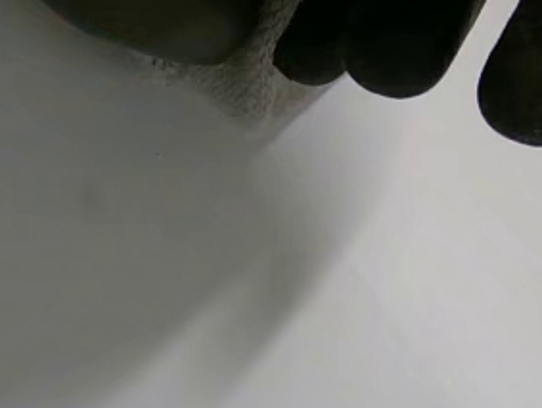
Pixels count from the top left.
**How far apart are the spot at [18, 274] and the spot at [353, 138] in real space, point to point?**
Roughly 11.6 cm.

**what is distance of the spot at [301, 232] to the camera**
Roughly 19.0 cm.

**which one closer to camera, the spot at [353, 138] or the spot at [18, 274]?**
The spot at [18, 274].

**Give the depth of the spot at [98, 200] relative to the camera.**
Roughly 15.5 cm.

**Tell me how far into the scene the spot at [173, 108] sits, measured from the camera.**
Roughly 18.1 cm.

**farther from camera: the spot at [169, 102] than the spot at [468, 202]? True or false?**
False.

